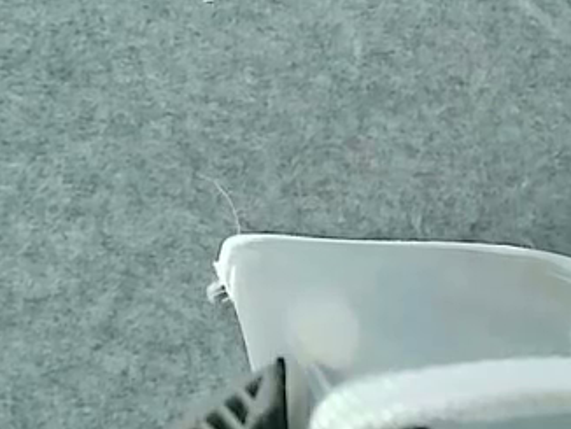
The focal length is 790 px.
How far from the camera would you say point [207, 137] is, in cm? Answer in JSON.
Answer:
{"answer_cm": 37.9}
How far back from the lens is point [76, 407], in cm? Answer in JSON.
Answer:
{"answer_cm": 32.2}
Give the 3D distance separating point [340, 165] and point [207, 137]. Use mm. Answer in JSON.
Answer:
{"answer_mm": 63}
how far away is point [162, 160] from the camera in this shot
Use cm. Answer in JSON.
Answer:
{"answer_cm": 37.4}
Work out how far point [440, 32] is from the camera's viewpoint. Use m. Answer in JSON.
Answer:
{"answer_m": 0.408}
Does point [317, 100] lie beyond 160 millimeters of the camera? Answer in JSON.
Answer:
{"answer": true}
